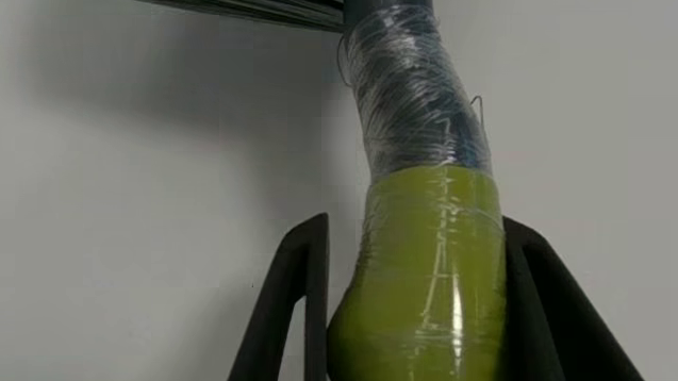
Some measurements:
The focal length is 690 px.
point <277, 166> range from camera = 18cm
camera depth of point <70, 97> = 20cm
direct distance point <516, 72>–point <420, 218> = 10cm
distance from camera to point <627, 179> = 17cm
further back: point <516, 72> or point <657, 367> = point <516, 72>
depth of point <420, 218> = 10cm
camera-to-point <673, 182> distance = 17cm
